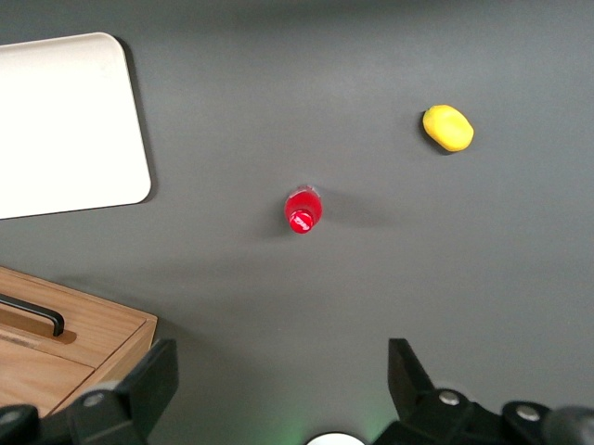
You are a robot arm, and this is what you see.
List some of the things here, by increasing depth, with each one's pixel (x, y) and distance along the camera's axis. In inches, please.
1. red bottle: [303, 208], 18.5 in
2. wooden drawer box: [101, 340], 21.0 in
3. yellow lemon: [445, 124], 21.1 in
4. white tray: [71, 139], 23.1 in

